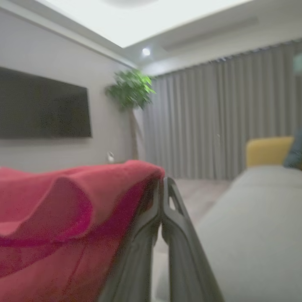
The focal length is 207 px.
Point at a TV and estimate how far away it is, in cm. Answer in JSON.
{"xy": [37, 105], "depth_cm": 241.4}
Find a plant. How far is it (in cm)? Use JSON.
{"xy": [131, 90], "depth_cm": 348.3}
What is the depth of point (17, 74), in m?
2.245
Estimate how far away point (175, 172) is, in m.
4.088
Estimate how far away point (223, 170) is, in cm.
370.2
